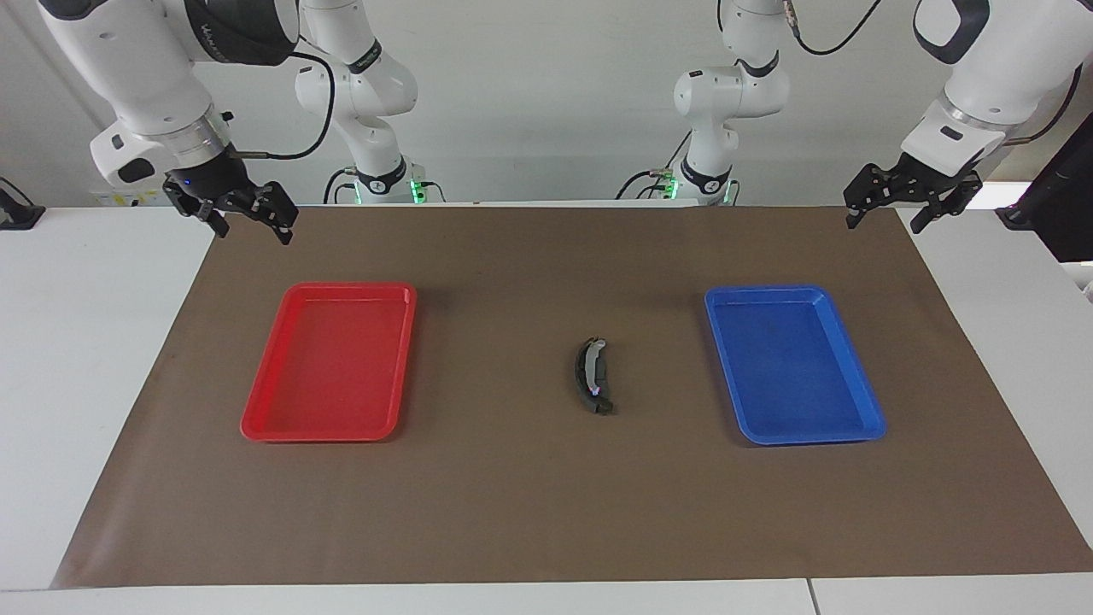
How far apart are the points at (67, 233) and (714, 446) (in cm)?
144.3
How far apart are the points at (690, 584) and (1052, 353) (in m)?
0.90
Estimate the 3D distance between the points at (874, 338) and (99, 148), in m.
1.25
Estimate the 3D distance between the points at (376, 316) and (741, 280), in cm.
76.7
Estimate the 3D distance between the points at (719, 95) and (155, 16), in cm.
97.9
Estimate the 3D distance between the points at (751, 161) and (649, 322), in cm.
119.9
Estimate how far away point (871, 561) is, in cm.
81.0
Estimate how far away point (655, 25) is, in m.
1.53
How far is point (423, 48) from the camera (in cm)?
155.5
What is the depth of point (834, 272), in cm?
114.7
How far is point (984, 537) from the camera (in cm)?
83.8
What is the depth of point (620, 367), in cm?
99.9
